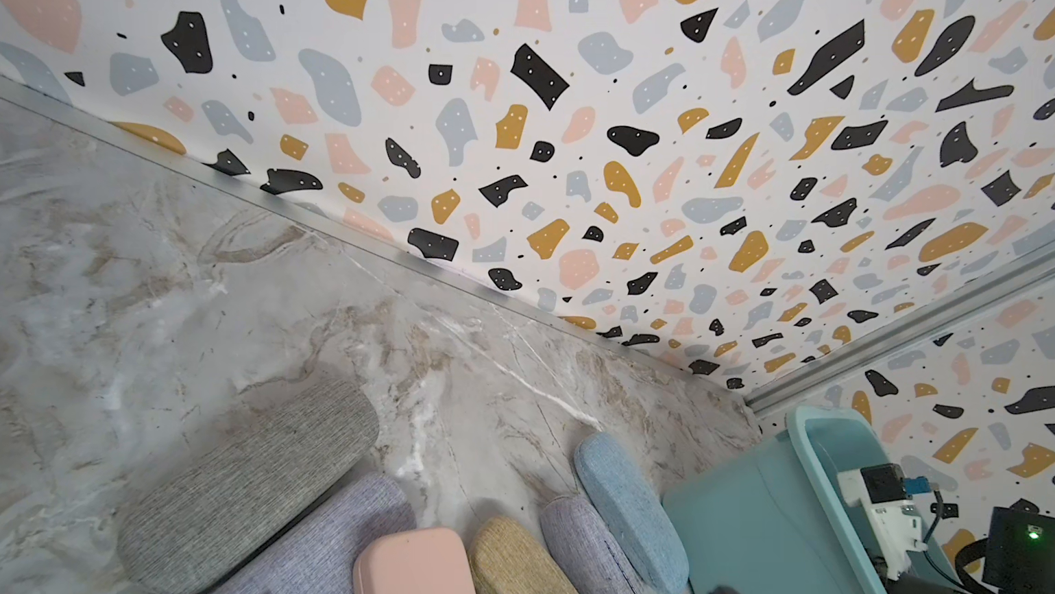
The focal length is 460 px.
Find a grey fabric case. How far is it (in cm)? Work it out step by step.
Location: (199, 524)
Endpoints: (220, 445), (277, 531)
Size in pixels = √((277 - 220)² + (531 - 445)²) = 103 px
True size ≈ 5.7 cm
Depth = focal length · true size / size in pixels = 460 · 5.7 / 103 = 25.5 cm
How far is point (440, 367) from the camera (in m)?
0.430
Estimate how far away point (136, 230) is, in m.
0.326
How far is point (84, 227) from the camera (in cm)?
30.8
